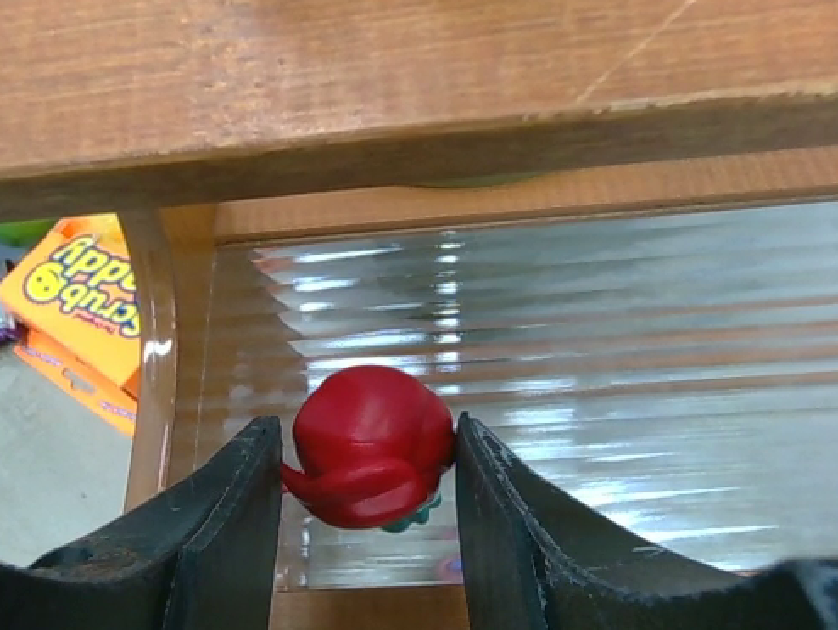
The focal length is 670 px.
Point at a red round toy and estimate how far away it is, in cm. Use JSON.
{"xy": [374, 435], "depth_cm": 13.0}
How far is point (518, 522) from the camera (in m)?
0.087
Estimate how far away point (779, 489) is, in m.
0.281
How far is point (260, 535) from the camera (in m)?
0.102
